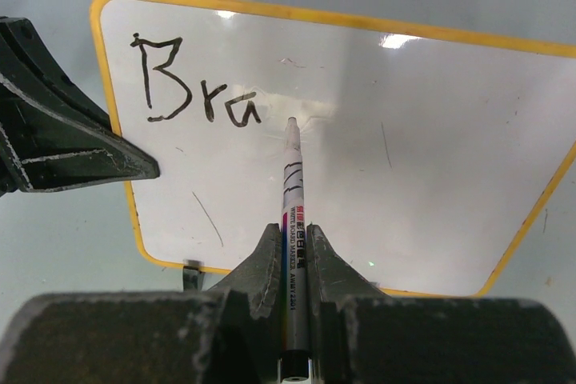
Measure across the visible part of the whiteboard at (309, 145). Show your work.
True size ~ 28.0 cm
Edge pixels: (112, 122), (560, 175)
Size in pixels = sqrt((560 - 112)**2 + (175 - 122)**2) = 451 px
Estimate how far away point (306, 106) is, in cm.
20.2
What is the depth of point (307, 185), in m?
0.234
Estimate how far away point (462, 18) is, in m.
0.377
